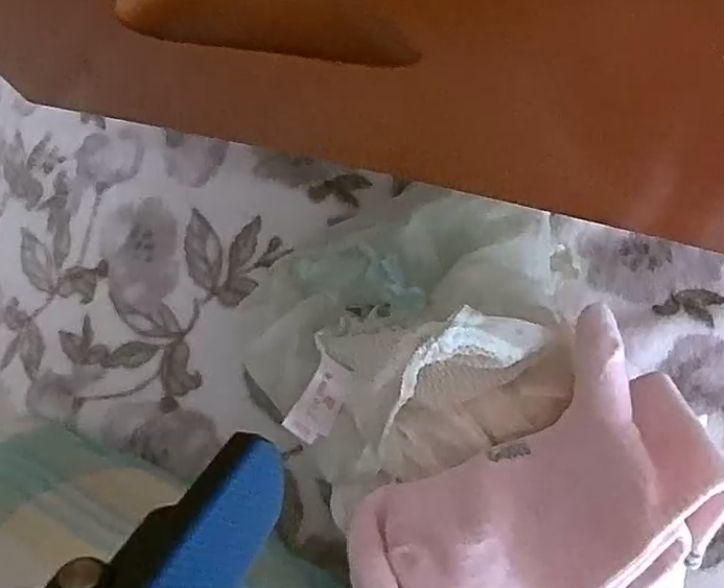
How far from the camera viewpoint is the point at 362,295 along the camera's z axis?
30.4 centimetres

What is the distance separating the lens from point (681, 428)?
188mm

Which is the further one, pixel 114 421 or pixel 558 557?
pixel 114 421

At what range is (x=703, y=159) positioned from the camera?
0.13 meters

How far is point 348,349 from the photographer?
25.7 centimetres

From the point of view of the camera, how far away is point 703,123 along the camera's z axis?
121mm

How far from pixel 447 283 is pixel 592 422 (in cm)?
9.4

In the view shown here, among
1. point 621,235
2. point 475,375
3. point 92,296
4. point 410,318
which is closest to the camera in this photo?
point 475,375

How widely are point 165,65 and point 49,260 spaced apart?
0.27 meters

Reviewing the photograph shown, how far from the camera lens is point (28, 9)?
0.19 m

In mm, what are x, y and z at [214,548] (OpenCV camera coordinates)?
(-25, 39, 94)

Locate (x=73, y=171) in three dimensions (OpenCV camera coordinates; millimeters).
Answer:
(-217, -82, 433)

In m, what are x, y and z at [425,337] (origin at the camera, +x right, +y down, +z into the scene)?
(0.022, 0.015, 0.223)

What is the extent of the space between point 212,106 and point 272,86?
3.9 cm

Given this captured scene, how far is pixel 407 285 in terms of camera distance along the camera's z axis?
0.29 metres

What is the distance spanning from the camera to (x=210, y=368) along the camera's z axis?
13.80 inches

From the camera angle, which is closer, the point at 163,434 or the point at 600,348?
the point at 600,348

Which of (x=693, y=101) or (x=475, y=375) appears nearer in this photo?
(x=693, y=101)

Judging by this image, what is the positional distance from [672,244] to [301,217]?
20.2 centimetres

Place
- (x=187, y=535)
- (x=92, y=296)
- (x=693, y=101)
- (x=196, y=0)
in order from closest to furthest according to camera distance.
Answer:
(x=187, y=535)
(x=693, y=101)
(x=196, y=0)
(x=92, y=296)

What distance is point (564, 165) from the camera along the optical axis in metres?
0.16

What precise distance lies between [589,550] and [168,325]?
26.9cm

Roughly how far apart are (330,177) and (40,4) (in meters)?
0.21
